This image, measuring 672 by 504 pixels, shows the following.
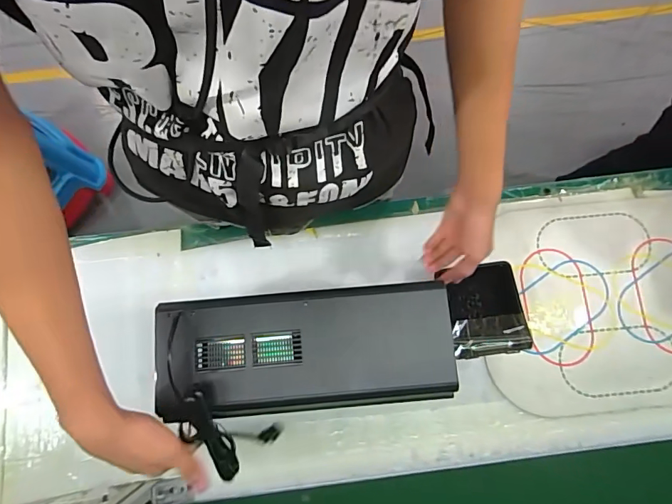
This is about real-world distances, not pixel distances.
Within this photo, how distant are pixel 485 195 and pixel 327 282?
1.032 ft

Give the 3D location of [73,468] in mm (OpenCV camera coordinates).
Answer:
(-398, 328, 657)

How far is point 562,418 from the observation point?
0.674 metres

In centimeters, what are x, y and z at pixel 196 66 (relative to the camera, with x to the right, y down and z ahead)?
(-9.4, -12.6, 29.3)

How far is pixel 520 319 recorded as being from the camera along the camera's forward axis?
0.650m

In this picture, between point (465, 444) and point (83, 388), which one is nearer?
point (83, 388)

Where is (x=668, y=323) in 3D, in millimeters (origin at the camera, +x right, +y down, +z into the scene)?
(536, 115, 698)

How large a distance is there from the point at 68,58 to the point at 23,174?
0.353 feet

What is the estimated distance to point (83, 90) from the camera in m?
1.572

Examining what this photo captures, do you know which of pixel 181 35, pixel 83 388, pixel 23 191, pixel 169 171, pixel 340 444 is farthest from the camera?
pixel 340 444

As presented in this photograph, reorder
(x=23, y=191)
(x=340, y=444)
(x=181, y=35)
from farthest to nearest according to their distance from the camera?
1. (x=340, y=444)
2. (x=23, y=191)
3. (x=181, y=35)

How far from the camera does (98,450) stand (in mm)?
405

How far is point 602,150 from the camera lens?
82.25 inches

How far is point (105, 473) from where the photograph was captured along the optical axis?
0.656 meters

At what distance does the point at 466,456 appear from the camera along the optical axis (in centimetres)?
66.7

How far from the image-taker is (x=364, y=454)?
2.182ft

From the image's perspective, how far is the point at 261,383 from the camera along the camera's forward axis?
50.8cm

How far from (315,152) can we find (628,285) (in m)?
0.607

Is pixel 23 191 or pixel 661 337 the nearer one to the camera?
pixel 23 191

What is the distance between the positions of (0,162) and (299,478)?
0.564 m

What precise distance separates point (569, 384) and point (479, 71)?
20.29 inches

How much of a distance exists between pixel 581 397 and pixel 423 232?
35.7 cm

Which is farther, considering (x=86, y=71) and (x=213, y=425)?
(x=213, y=425)
